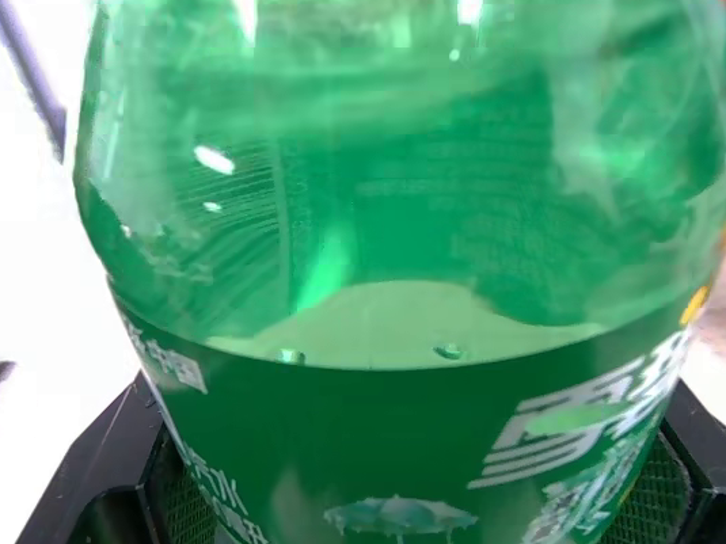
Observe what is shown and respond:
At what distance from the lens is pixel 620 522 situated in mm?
72

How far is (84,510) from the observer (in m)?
0.055

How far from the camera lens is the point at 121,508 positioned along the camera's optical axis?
0.188ft

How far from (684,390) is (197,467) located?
6.2 centimetres

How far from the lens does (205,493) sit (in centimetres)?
6.1

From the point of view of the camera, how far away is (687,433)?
0.213ft

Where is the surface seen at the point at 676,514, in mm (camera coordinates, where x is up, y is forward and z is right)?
(-29, 63, 37)

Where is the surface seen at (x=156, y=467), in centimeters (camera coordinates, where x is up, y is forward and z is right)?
(-2.3, 6.0, -2.4)

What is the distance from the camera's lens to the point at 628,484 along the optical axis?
6.5 centimetres

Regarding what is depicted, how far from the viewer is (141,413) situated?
66mm

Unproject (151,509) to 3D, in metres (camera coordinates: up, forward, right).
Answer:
(-0.027, 0.059, -0.024)

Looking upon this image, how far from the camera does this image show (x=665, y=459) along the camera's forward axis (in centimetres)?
6.4

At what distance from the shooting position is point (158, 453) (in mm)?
61
